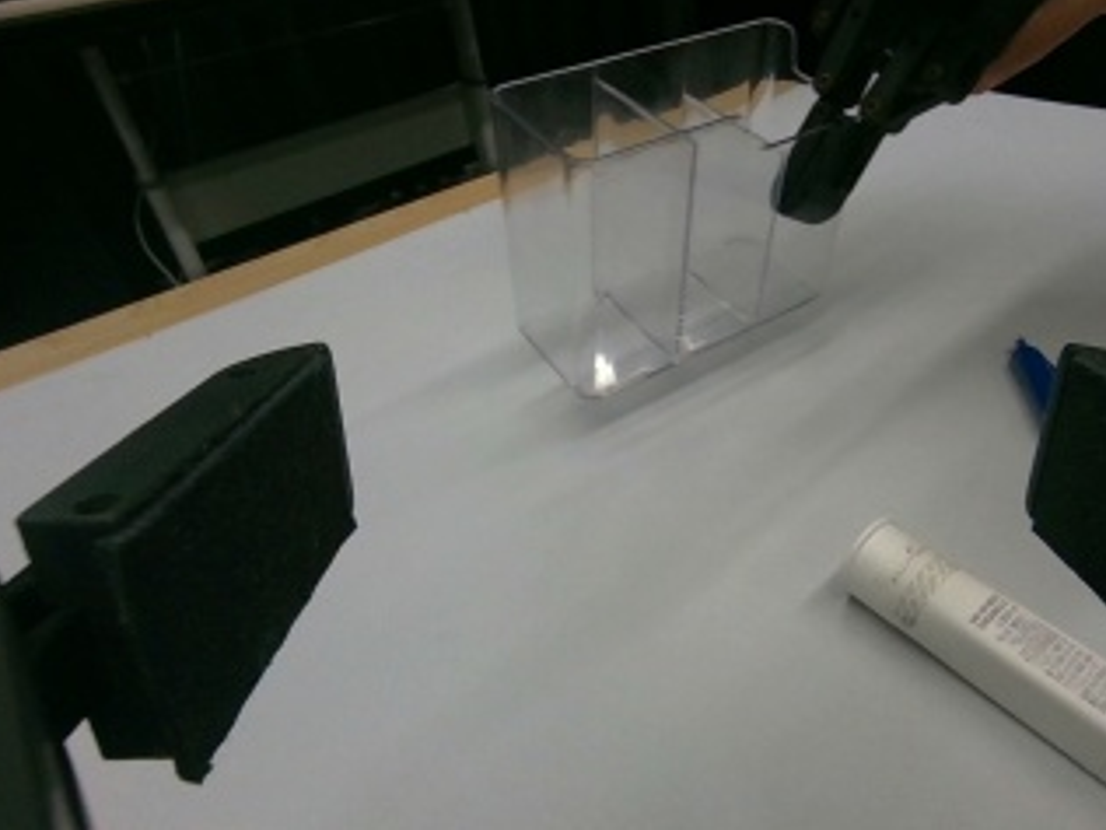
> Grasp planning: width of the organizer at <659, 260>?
0.102 m
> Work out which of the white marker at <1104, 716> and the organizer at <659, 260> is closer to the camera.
the white marker
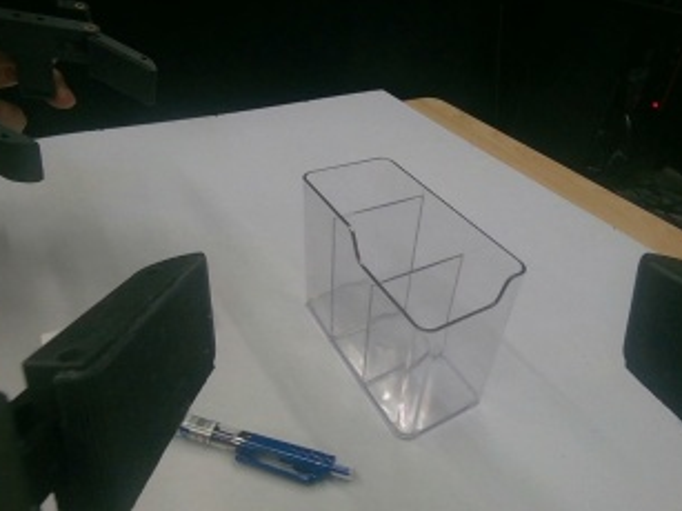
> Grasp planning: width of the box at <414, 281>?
0.154 m
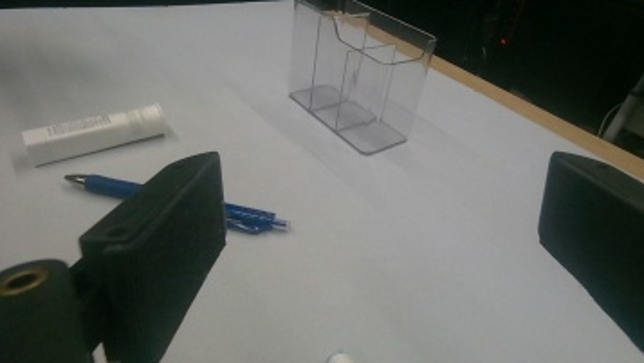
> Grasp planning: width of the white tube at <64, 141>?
0.022 m
